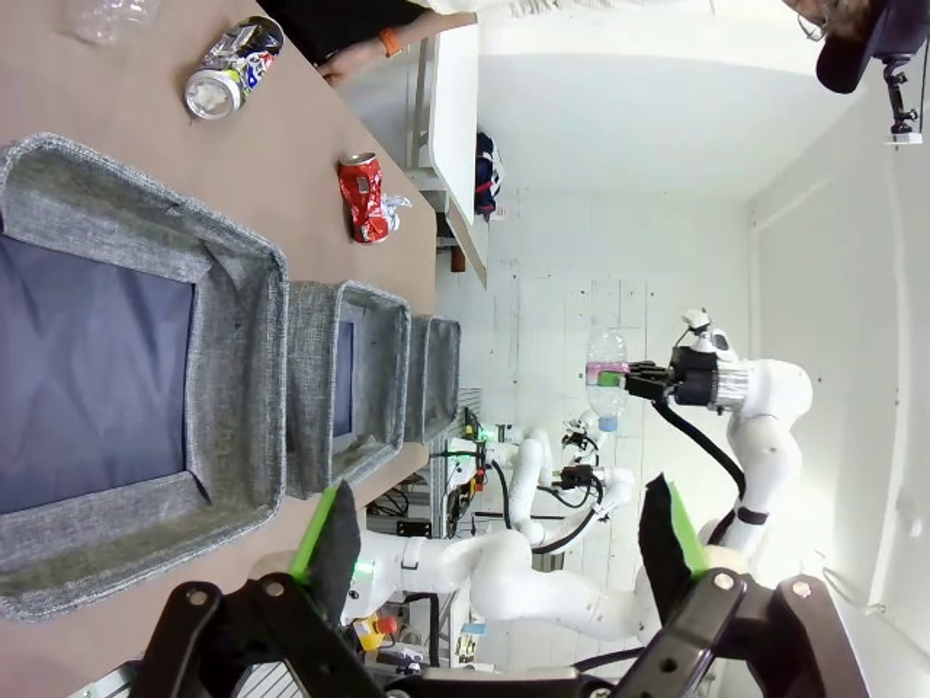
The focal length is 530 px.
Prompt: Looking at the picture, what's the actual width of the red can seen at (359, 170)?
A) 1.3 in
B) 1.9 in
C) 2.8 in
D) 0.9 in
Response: B)

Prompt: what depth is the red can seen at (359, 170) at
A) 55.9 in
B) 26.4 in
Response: B)

